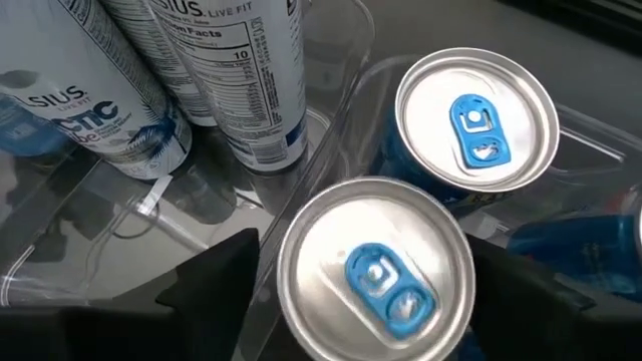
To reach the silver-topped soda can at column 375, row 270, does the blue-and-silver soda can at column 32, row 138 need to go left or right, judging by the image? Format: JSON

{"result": "right"}

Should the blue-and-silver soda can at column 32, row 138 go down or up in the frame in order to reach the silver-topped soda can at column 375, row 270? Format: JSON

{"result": "down"}

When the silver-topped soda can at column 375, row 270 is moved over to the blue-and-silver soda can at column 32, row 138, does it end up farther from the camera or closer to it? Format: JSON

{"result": "farther"}

